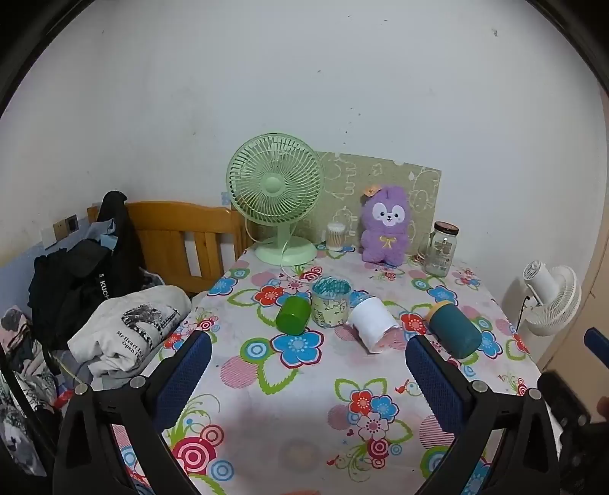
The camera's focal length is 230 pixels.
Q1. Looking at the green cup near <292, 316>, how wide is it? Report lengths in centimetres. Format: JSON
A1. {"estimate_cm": 4.9}

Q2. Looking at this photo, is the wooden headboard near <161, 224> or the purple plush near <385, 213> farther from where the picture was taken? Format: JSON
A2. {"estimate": "wooden headboard"}

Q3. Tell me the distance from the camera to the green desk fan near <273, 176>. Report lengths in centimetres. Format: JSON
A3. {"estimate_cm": 46.7}

